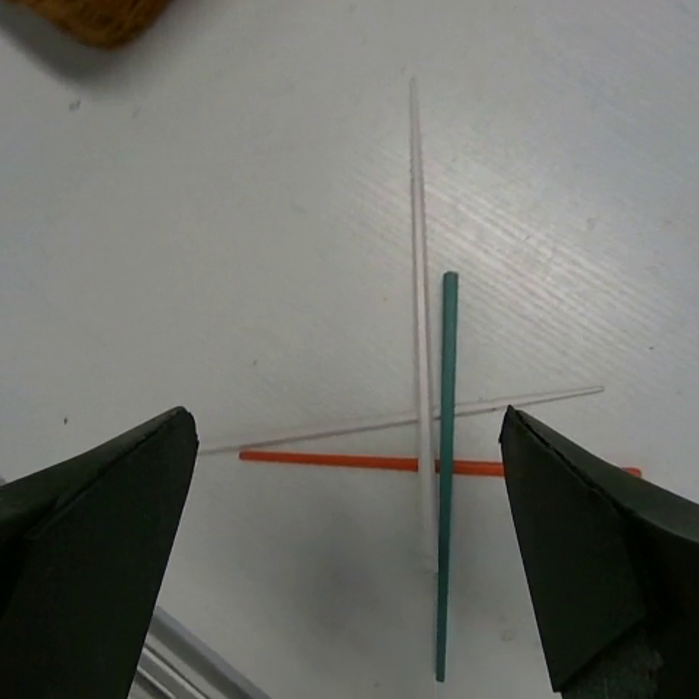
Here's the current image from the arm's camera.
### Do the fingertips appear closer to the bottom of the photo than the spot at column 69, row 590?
no

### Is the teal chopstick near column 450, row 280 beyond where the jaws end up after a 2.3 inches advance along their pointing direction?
yes

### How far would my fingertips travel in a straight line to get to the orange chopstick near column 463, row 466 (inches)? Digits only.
5.2

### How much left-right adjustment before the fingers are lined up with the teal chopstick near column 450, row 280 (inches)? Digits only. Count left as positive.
-1.7

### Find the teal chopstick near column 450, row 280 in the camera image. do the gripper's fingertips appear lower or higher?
lower

